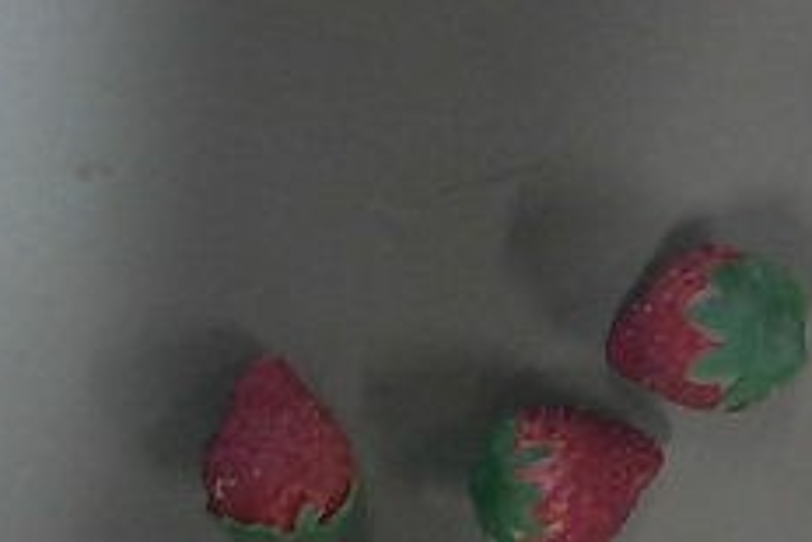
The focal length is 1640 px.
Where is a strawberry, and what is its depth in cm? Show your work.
Location: (705, 333)
Edge pixels: (642, 291), (798, 369)
Apparent size = √((798 - 642)² + (369 - 291)²) = 174 px
Actual size ≈ 3.1 cm
Depth = focal length × actual size / apparent size = 1640 × 3.1 / 174 = 29.2 cm
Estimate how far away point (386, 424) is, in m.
0.34
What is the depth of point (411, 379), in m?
0.34
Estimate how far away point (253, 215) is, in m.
0.33
